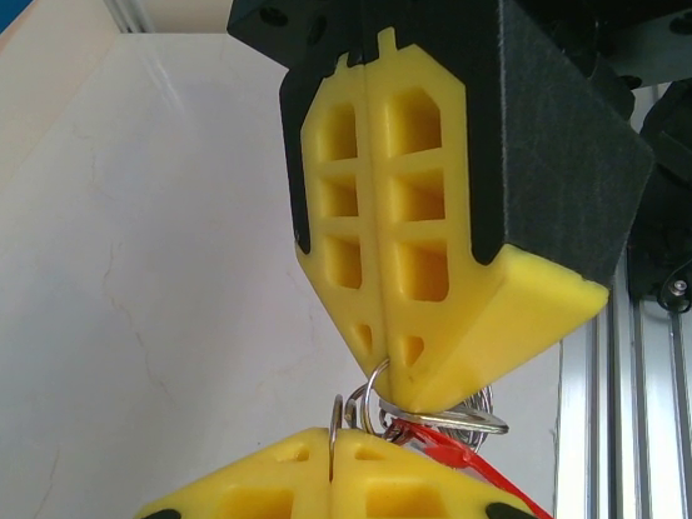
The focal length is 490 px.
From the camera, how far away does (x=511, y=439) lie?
394mm

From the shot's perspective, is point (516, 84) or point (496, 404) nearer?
point (516, 84)

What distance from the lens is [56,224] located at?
597 mm

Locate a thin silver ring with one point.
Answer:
(337, 418)

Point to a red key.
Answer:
[488,473]

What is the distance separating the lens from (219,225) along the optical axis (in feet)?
1.831

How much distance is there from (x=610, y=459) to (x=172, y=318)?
41.1 centimetres

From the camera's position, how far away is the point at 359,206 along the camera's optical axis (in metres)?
0.090

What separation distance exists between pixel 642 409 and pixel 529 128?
1.344ft

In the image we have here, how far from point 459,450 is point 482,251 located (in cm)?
4.2

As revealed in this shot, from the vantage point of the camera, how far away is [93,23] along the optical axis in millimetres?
768

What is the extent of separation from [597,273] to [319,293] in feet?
0.169

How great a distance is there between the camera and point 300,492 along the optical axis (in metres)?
0.068

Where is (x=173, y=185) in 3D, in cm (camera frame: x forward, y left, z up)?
(60.4, 21.5, 9.2)

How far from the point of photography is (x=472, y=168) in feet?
0.232

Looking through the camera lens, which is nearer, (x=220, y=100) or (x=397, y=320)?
(x=397, y=320)

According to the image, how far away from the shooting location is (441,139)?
0.266ft

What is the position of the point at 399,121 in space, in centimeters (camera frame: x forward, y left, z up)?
(8.2, -0.9, 2.3)
